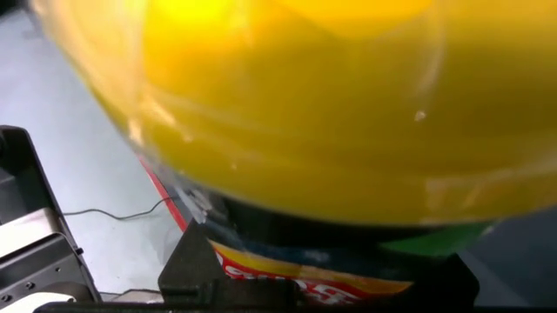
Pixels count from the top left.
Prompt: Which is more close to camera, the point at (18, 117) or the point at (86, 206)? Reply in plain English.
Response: The point at (86, 206) sits closer.

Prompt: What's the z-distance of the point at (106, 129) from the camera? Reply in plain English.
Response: About 1.42 m.

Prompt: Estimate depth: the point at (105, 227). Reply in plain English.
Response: 1.18 m.

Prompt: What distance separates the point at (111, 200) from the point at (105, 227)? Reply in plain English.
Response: roughly 0.12 m

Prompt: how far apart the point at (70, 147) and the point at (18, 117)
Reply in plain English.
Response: I get 0.37 m.

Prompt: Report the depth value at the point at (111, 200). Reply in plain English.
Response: Estimated at 1.23 m.

